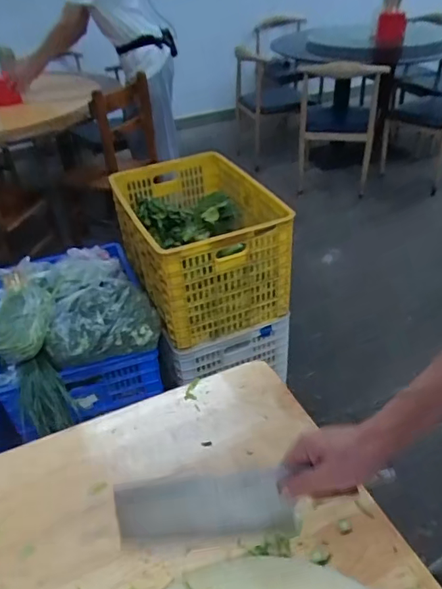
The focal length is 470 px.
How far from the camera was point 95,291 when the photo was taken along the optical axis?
1393mm

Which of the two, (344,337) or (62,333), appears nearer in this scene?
(62,333)

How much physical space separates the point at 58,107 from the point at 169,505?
253.9cm

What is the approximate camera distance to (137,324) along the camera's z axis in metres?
1.348

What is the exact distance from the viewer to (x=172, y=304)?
4.243 feet

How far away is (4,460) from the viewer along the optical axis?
70.5 cm

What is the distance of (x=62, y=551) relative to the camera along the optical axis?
1.967 ft

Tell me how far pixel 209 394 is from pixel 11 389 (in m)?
0.796

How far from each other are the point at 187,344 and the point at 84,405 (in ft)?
1.187

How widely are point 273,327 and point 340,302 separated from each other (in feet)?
2.383

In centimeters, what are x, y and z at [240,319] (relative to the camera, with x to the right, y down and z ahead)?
(6.0, 7.8, 146.5)

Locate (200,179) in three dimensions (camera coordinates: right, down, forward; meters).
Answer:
(-0.077, -0.429, 1.776)

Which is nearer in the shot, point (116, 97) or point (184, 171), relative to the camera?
point (184, 171)

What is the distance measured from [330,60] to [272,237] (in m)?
1.315

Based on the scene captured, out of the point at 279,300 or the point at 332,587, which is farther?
the point at 279,300

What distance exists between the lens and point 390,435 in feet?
1.604

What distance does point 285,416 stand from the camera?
73.4 cm

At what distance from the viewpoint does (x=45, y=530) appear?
62.4 centimetres

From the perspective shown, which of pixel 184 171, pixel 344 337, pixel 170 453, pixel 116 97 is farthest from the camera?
pixel 116 97

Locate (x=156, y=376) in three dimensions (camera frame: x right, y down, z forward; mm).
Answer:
(-200, 254, 1467)

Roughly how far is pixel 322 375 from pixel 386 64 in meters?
1.661

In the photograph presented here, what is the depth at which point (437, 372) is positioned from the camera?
47.7 centimetres

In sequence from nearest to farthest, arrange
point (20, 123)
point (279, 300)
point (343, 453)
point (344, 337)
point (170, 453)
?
point (343, 453) < point (170, 453) < point (279, 300) < point (344, 337) < point (20, 123)
